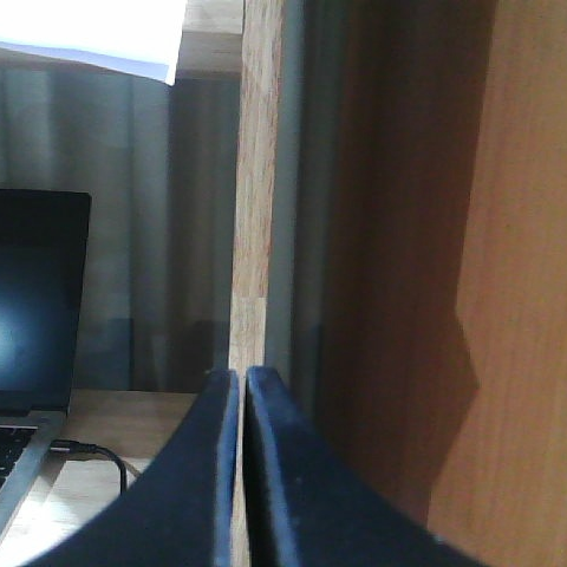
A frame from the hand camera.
State whether the paper near (128, 36) appears left or right of the gripper. Tell me briefly.
Going by the photo, left.
wrist cam: the paper near (128, 36) above or below the jaws' center line, how far
[metres] Tell me briefly.
0.072 m up in the wrist view.
depth from camera for the paper near (128, 36)
[metres] Tell me briefly.
Looks like 0.222 m.
